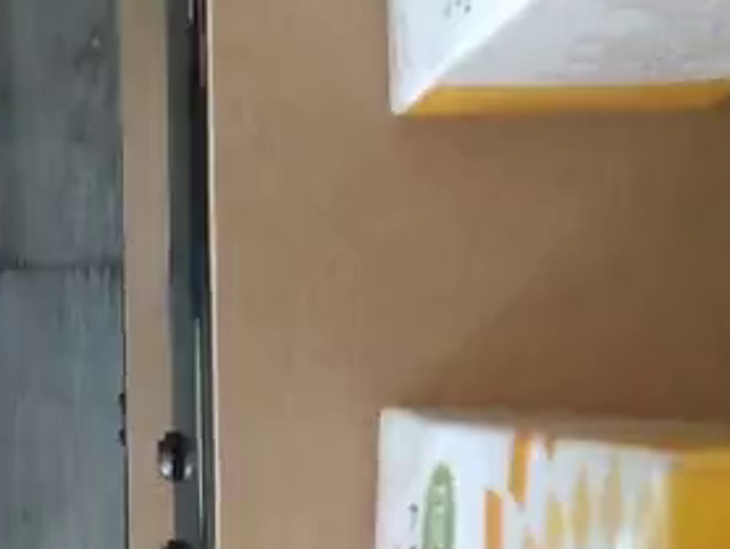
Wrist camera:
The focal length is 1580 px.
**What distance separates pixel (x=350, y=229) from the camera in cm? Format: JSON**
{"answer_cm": 25.5}

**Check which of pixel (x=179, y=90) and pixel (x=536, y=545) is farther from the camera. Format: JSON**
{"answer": "pixel (x=179, y=90)"}

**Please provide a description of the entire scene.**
A plain tan surface fills most of the view, with two partly visible white packages bearing yellow or orange areas resting on it at the right. Along the left side, a dark strip and a narrow tan strip run vertically, with small dark, shiny round parts near the bottom. Beyond them, at the far left, is a grey surface.

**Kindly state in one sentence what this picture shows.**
The picture shows two partly visible white packages with yellow or orange areas on a tan surface, beside a dark vertical strip and a grey area at the left.

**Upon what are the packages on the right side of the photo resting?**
The packages are resting on a tan surface.

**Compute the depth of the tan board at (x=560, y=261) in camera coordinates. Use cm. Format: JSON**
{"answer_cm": 26.0}

